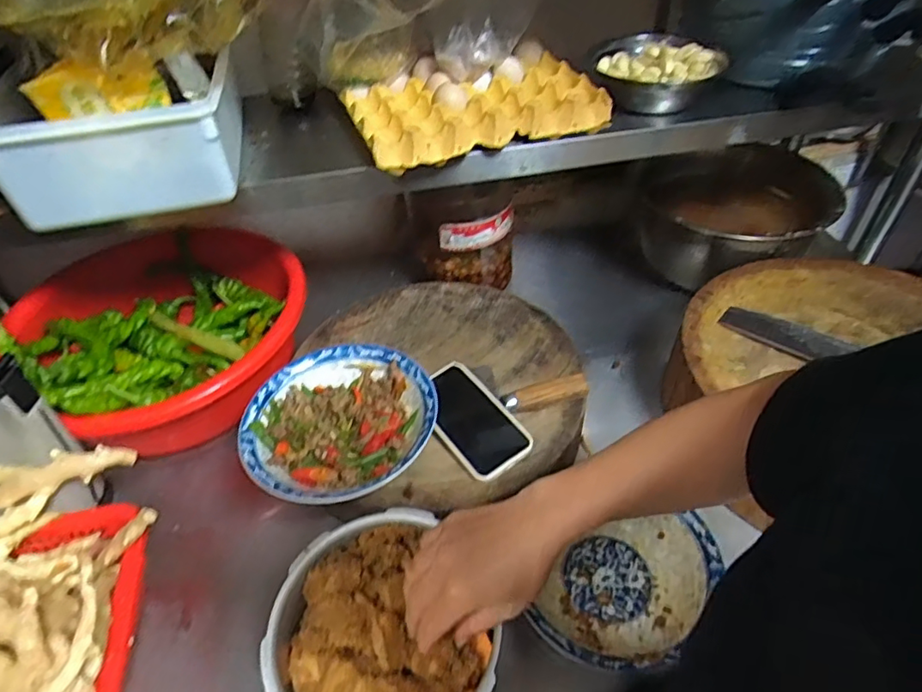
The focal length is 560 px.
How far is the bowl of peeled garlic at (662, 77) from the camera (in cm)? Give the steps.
Edges: (589, 69), (726, 68)
Actual size ≈ 17.9 cm
Size in pixels = √((726 − 589)² + (69 − 68)²) = 137 px
Distance = focal length × actual size / size in pixels = 560 × 17.9 / 137 = 73.2 cm
